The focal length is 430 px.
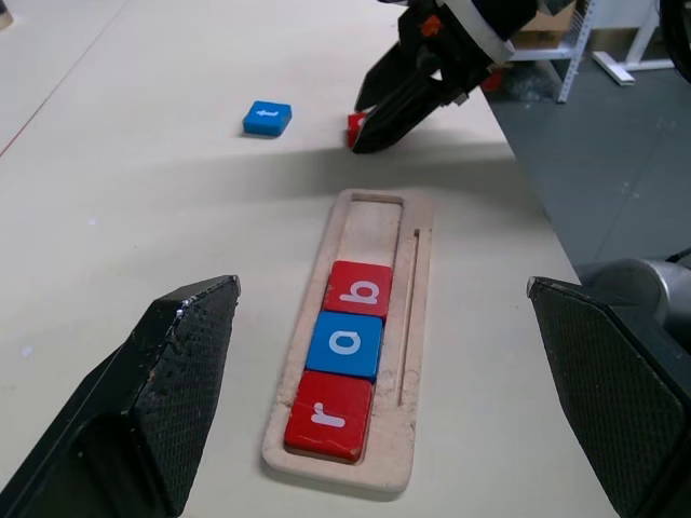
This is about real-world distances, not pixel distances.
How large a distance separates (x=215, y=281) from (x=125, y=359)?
0.102ft

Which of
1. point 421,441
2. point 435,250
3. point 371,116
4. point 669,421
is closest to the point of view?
point 669,421

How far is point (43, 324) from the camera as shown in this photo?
8.63 inches

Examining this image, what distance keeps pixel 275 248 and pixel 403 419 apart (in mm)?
120

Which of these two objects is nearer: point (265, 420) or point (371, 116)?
point (265, 420)

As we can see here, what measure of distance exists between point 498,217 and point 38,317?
0.870 feet

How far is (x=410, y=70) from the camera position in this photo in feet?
0.937

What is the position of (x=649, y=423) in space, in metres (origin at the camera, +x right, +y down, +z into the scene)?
(0.047, 0.025, 0.064)

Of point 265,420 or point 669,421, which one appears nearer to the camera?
point 669,421

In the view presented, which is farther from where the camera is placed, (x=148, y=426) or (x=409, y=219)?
(x=409, y=219)

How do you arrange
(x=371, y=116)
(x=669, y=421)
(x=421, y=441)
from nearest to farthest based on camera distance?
(x=669, y=421), (x=421, y=441), (x=371, y=116)

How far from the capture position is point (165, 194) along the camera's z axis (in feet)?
0.933

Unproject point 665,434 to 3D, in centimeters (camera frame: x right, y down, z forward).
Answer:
(4.7, 2.5, 6.1)

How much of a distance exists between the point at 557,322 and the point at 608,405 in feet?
0.071

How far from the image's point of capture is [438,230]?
0.256 m

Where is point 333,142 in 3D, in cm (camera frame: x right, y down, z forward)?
(-0.8, -8.9, 32.0)

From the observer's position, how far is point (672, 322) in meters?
0.329

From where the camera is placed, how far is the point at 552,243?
0.813ft

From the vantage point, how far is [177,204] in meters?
0.277

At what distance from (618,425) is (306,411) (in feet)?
0.418

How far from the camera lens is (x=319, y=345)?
19.7 cm

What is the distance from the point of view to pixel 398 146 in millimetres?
314

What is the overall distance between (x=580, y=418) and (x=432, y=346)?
124 mm
